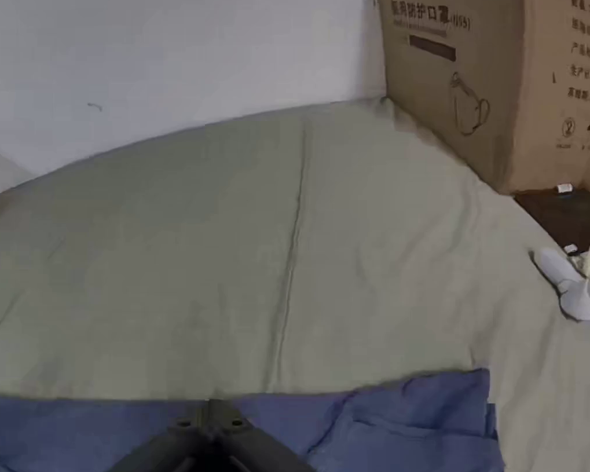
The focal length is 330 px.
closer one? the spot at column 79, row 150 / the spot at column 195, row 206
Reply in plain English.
Depth-wise, of the spot at column 79, row 150 and the spot at column 195, row 206, the nearer is the spot at column 195, row 206.
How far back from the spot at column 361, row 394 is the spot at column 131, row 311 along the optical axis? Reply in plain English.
From the viewpoint, the spot at column 131, row 311 is farther than the spot at column 361, row 394 by approximately 4.0 inches.
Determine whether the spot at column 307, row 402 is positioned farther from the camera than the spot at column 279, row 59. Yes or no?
no
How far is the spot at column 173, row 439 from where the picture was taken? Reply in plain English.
The depth of the spot at column 173, row 439 is 2.9 inches.
